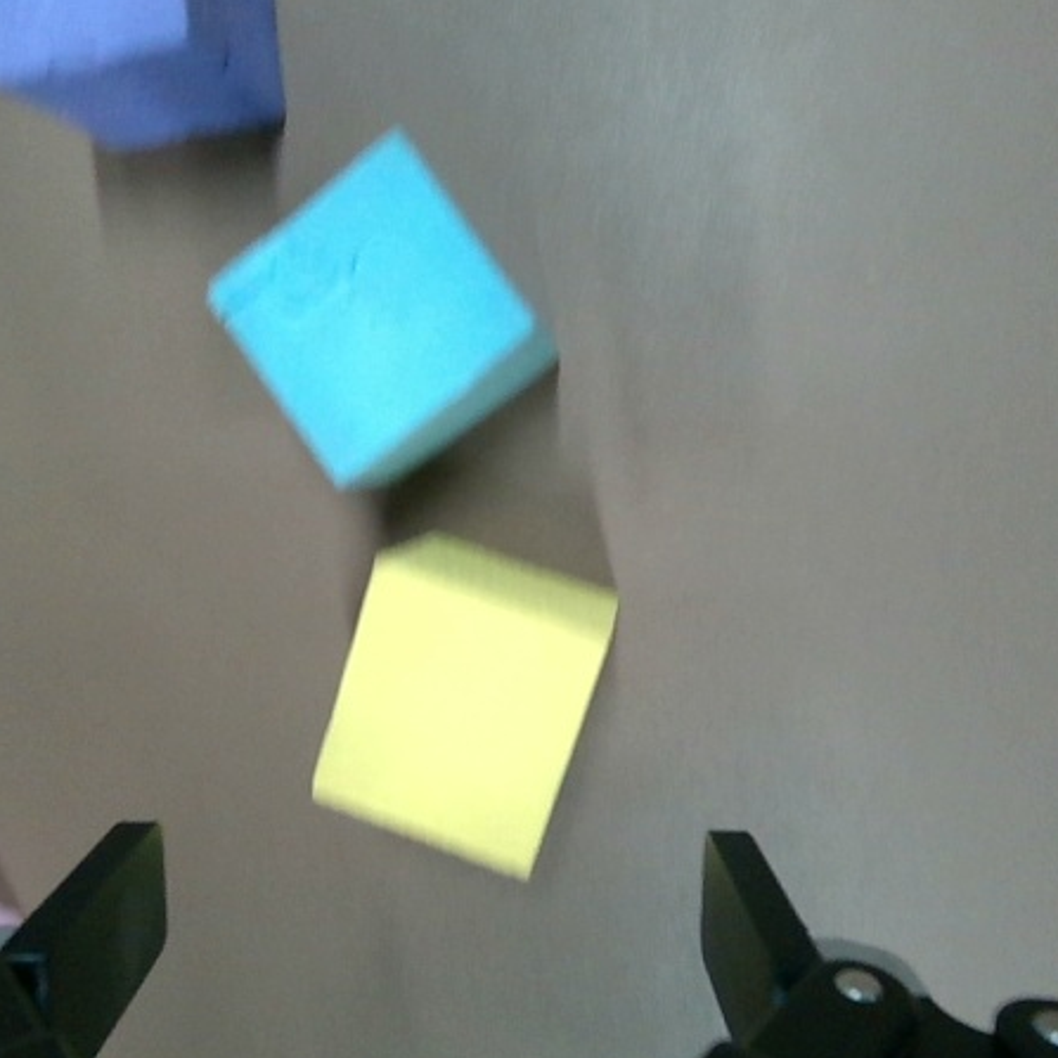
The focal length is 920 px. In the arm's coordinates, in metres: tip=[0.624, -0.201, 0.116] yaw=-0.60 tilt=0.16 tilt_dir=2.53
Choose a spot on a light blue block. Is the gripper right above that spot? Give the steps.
Light blue block: pixel (372, 308)
Going straight down, the gripper lands at: (492, 762)
Gap right in the picture ~ -0.026 m
Gap up in the picture ~ 0.111 m
Picture right, in the arm's axes = (cos(yaw), sin(yaw)) = (cos(-0.60), sin(-0.60)) = (0.825, -0.565)
Picture up, in the arm's axes = (-sin(yaw), cos(yaw)) = (0.565, 0.825)
Move = gap right * picture right + gap up * picture up = -0.026 * (0.825, -0.565) + 0.111 * (0.565, 0.825) = (0.041, 0.106) m
Goal = tip + move = (0.624, -0.201) + (0.041, 0.106) = (0.665, -0.095) m
Length of the move = sqrt(0.041**2 + 0.106**2) = 0.114 m
Lined up (within 0.02 m)? 0.114 >= 0.02, so no
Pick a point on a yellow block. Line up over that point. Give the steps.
Yellow block: pixel (476, 652)
Going straight down, the gripper lands at: (492, 762)
Gap right in the picture ~ -0.003 m
Gap up in the picture ~ 0.027 m
Picture right, in the arm's axes = (cos(yaw), sin(yaw)) = (cos(-0.60), sin(-0.60)) = (0.825, -0.565)
Picture up, in the arm's axes = (-sin(yaw), cos(yaw)) = (0.565, 0.825)
Move = gap right * picture right + gap up * picture up = -0.003 * (0.825, -0.565) + 0.027 * (0.565, 0.825) = (0.013, 0.024) m
Goal = tip + move = (0.624, -0.201) + (0.013, 0.024) = (0.637, -0.177) m
Length of the move = sqrt(0.013**2 + 0.024**2) = 0.027 m
Lined up before the move (within 0.02 m)? 0.027 >= 0.02, so no
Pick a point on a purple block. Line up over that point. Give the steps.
Purple block: pixel (150, 48)
Going straight down, the gripper lands at: (492, 762)
Gap right in the picture ~ -0.082 m
Gap up in the picture ~ 0.177 m
Picture right, in the arm's axes = (cos(yaw), sin(yaw)) = (cos(-0.60), sin(-0.60)) = (0.825, -0.565)
Picture up, in the arm's axes = (-sin(yaw), cos(yaw)) = (0.565, 0.825)
Move = gap right * picture right + gap up * picture up = -0.082 * (0.825, -0.565) + 0.177 * (0.565, 0.825) = (0.032, 0.192) m
Goal = tip + move = (0.624, -0.201) + (0.032, 0.192) = (0.656, -0.009) m
Length of the move = sqrt(0.032**2 + 0.192**2) = 0.195 m
Lined up before the move (within 0.02 m)? 0.195 >= 0.02, so no
